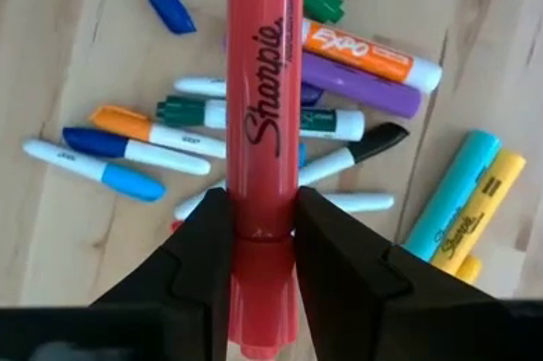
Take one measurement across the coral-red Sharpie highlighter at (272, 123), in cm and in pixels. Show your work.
Real size: about 1.6 cm
Endpoints: (227, 123), (299, 124)
Size in pixels = sqrt((299 - 227)^2 + (124 - 123)^2) = 72 px
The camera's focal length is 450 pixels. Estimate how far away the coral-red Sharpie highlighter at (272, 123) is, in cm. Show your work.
Depth = focal length * real size / size in pixels = 450 * 1.6 / 72 = 10.0 cm
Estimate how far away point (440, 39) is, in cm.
27.8
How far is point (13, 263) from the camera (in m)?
0.278
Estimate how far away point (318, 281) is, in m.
0.084
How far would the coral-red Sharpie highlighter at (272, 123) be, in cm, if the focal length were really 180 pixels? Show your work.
Depth = focal length * real size / size in pixels = 180 * 1.6 / 72 = 4.0 cm
